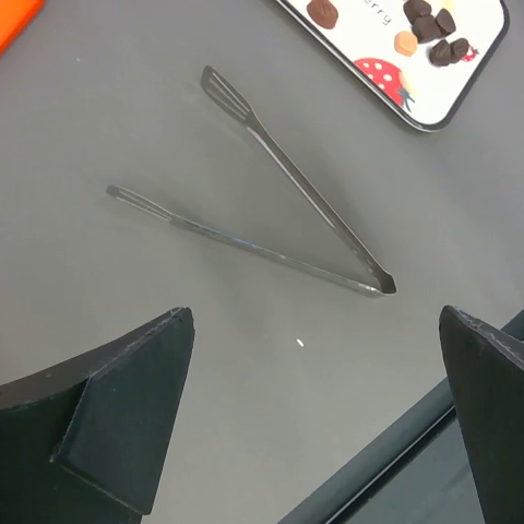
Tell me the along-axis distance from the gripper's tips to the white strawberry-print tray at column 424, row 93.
0.391 metres.

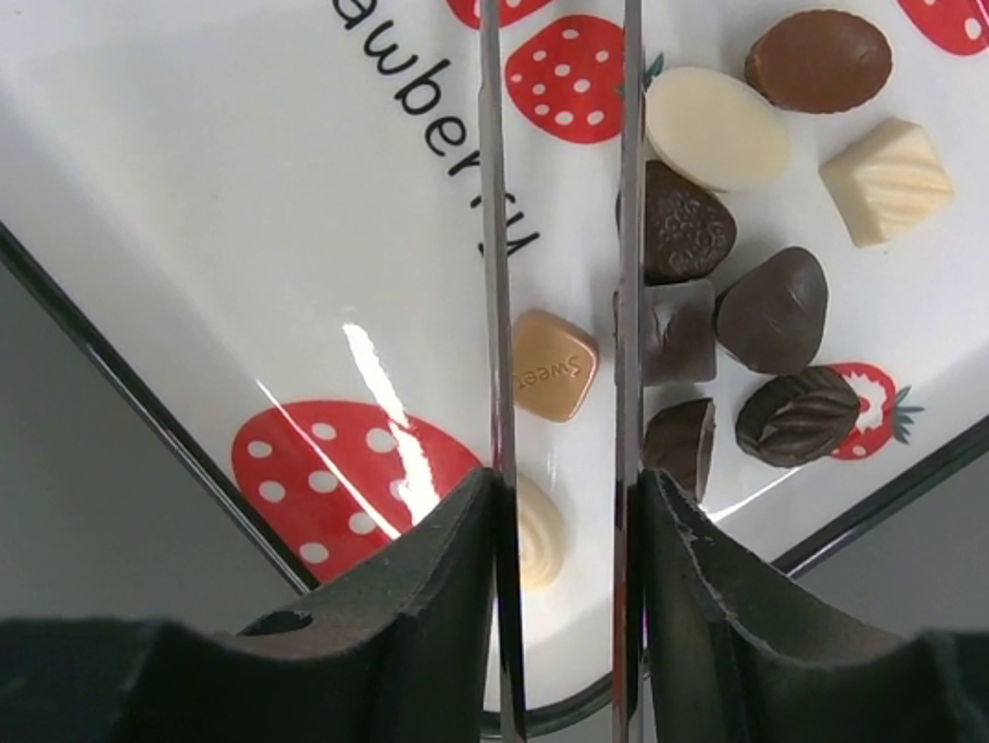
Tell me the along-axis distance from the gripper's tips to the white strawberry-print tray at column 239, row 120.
0.086 metres.

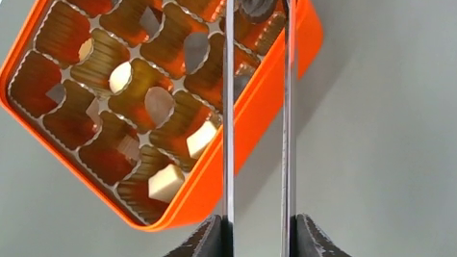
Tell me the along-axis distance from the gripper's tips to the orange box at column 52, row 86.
0.170 metres.

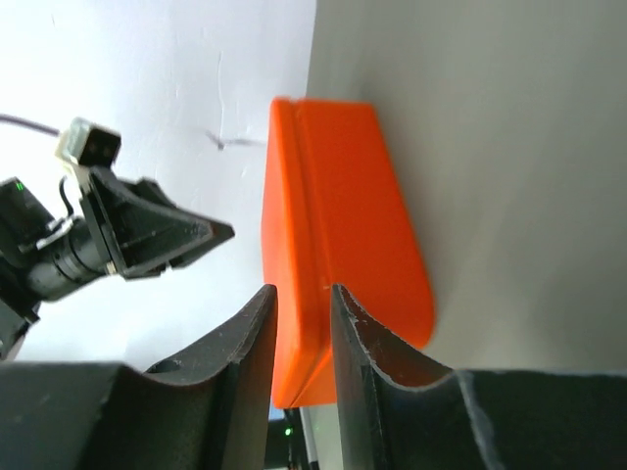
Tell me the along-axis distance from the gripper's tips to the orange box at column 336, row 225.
0.057 metres.

